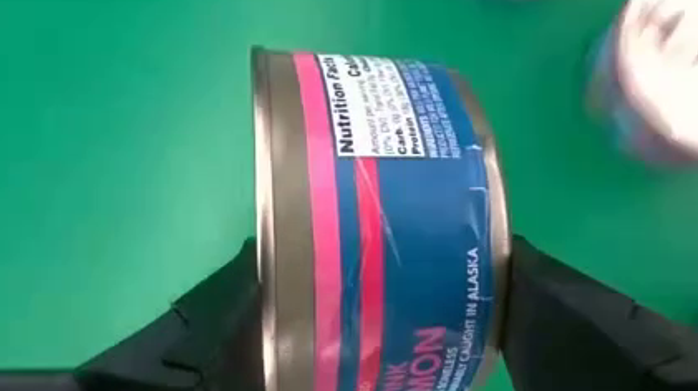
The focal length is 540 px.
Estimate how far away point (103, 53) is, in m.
0.255
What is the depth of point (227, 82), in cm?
25.4
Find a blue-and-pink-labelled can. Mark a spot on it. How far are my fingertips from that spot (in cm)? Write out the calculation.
Where the fingertips would meet: at (381, 267), depth ~ 11.0 cm
Blue-and-pink-labelled can: at (383, 232), depth ~ 9.0 cm
Forward = object depth - fingertip depth = 9.0 - 11.0 = -2.0 cm
Right of the fingertips ~ -0.1 cm
Down from the fingertips ~ -0.9 cm
Total distance = sqrt(forward**2 + right**2 + down**2) = sqrt((-2.0)**2 + (-0.1)**2 + (-0.9)**2) = 2.2 cm
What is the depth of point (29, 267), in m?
0.232
